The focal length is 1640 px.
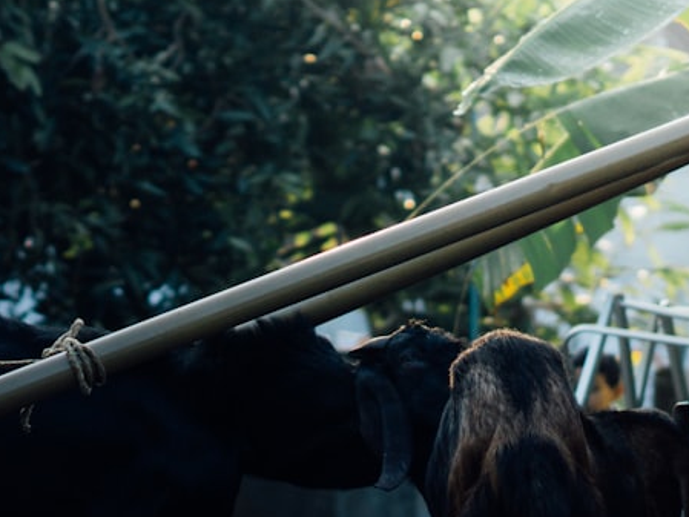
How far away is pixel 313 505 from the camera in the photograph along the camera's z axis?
1109cm

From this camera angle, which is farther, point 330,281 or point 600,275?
point 600,275

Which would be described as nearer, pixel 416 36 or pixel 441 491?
pixel 441 491

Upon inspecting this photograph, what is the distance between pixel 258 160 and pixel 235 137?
0.64 ft

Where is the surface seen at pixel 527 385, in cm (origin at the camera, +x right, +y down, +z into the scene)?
(39, 27, 360)

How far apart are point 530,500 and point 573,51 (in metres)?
2.56

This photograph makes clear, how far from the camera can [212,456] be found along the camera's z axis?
4570 mm

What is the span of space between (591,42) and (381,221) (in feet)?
12.3

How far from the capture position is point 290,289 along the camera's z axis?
3.04 meters

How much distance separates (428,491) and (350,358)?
0.92 meters

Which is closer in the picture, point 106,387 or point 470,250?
point 470,250

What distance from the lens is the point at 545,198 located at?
10.2ft

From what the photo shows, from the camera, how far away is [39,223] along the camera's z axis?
25.6 ft

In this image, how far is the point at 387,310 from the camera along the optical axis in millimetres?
10416

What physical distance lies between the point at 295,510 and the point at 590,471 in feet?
25.1

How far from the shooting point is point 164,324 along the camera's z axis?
3.05m

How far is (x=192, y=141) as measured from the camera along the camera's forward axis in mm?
8020

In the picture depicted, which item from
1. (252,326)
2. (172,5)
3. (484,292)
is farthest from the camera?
(172,5)

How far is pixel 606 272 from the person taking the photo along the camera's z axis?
424 inches

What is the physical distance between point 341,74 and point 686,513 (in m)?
5.19

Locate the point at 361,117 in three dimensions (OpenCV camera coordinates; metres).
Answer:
(0.09, -0.79, 9.21)

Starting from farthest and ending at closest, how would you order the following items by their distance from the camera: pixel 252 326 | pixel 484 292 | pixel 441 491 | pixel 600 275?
pixel 600 275
pixel 484 292
pixel 252 326
pixel 441 491

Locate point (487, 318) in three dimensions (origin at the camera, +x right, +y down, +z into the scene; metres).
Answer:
(0.90, 0.38, 10.56)
